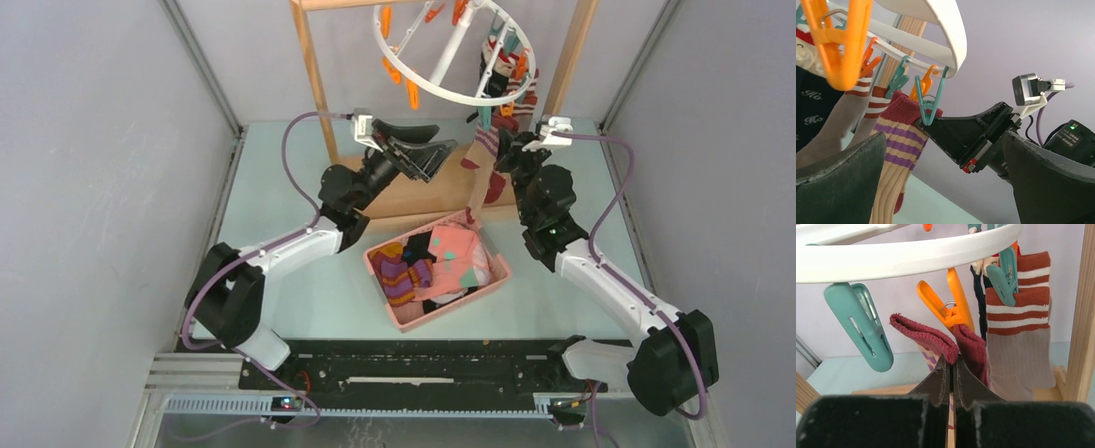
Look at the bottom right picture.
(1) How long is the free teal clip at 864,324 at its longest point? A rough figure will do. Tell me briefly.
Solution: I make the free teal clip at 864,324 about 2 inches.
(2) How much distance separates the camera from the free teal clip at 864,324? A rough figure will do. Tell me briefly.
Solution: I'd estimate 5 inches.
